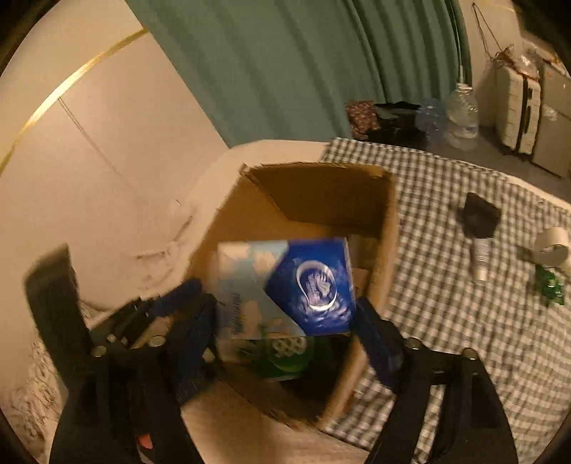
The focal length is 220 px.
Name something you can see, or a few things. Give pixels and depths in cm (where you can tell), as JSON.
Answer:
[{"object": "green packet", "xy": [286, 360], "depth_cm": 22.9}, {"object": "small white tube", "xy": [479, 257]}, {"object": "green-and-white checked cloth", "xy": [464, 322], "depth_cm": 21.2}, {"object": "black pouch", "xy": [479, 214]}, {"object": "white oval emblem", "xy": [320, 287], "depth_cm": 10.8}]

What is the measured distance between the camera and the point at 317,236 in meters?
0.387

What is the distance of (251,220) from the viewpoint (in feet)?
1.175

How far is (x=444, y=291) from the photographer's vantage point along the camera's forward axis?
0.248m

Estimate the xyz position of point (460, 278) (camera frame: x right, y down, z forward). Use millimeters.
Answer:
(256, 56, 244)

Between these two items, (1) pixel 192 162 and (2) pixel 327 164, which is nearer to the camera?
(2) pixel 327 164

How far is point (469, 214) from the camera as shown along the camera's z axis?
25.4 cm

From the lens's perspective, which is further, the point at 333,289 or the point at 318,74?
the point at 318,74

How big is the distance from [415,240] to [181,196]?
2.125ft

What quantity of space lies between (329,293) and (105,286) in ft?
2.272

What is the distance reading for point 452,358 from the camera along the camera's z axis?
0.198ft

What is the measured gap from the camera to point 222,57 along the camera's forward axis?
23.66 inches

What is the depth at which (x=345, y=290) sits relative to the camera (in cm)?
10.8

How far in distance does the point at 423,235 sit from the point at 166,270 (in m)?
0.597

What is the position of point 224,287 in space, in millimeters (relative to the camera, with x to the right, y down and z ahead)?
(-32, 25, 110)

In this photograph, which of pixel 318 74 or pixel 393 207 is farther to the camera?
pixel 318 74

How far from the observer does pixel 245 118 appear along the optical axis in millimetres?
801

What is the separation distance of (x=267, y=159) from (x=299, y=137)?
0.571 m
